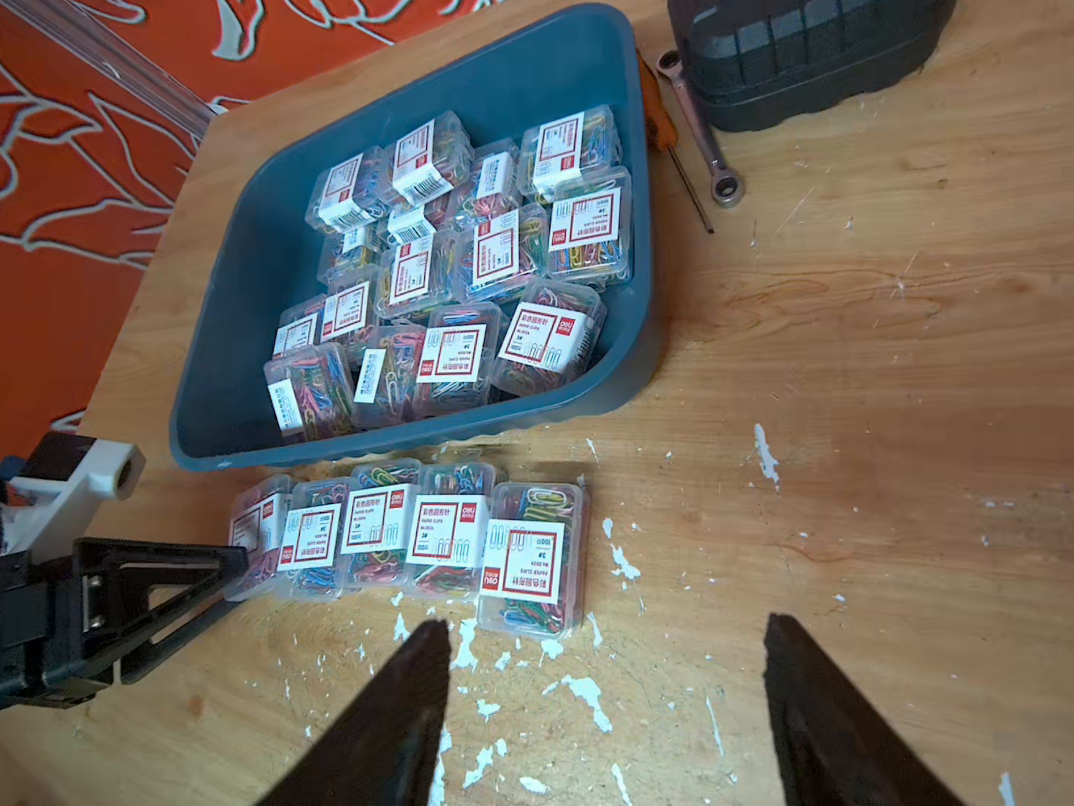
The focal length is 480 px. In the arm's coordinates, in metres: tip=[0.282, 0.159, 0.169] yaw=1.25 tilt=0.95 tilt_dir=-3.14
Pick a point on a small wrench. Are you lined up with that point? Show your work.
Small wrench: pixel (711, 151)
Where the gripper would land if it went straight down: (747, 619)
Error right in the picture ≈ 0.007 m (as if seen from straight overhead; perspective puts the point's pixel left of the landing spot)
Error up in the picture ≈ 0.253 m
Picture right, in the arm's axes = (cos(yaw), sin(yaw)) = (cos(1.25), sin(1.25)) = (0.315, 0.949)
Picture up, in the arm's axes = (-sin(yaw), cos(yaw)) = (-0.949, 0.315)
Move = error right * picture right + error up * picture up = 0.007 * (0.315, 0.949) + 0.253 * (-0.949, 0.315) = (-0.238, 0.086) m
Goal = tip + move = (0.282, 0.159) + (-0.238, 0.086) = (0.044, 0.245) m
Distance to move = sqrt((-0.238)^2 + 0.086^2) = 0.253 m
Lined up (within 0.02 m)? 0.253 >= 0.02, so no
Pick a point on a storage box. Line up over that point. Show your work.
Storage box: pixel (457, 98)
Where the gripper would land if it went straight down: (747, 619)
Error right in the picture ≈ -0.162 m
Error up in the picture ≈ 0.319 m
Picture right, in the arm's axes = (cos(yaw), sin(yaw)) = (cos(1.25), sin(1.25)) = (0.315, 0.949)
Picture up, in the arm's axes = (-sin(yaw), cos(yaw)) = (-0.949, 0.315)
Move = error right * picture right + error up * picture up = -0.162 * (0.315, 0.949) + 0.319 * (-0.949, 0.315) = (-0.354, -0.053) m
Goal = tip + move = (0.282, 0.159) + (-0.354, -0.053) = (-0.072, 0.106) m
Distance to move = sqrt((-0.354)^2 + (-0.053)^2) = 0.358 m
Lined up to begin with (within 0.02 m)? 0.358 >= 0.02, so no
